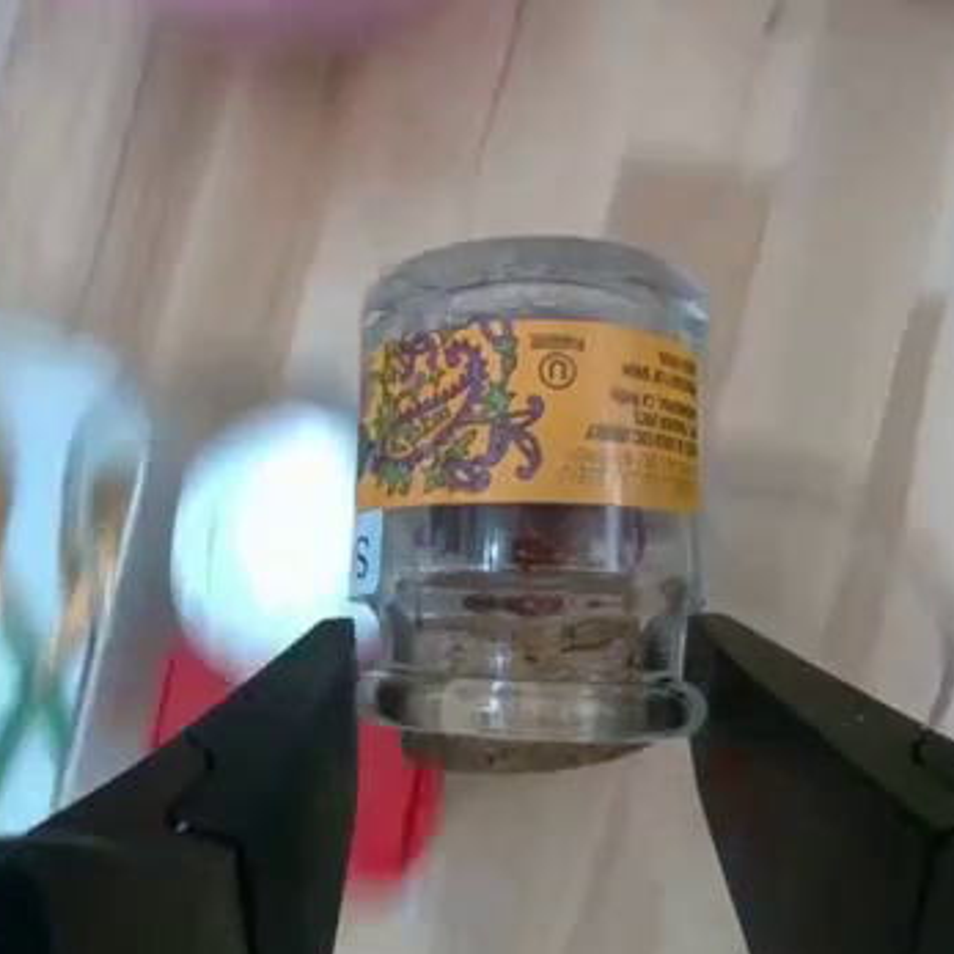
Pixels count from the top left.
Can you tell me how I should move the hand, sideways, vertically and forward or back, to get to the small spice jar, in cm? Leave out the unit. Positive means right and up and forward.
-0.3, 2.7, -1.6
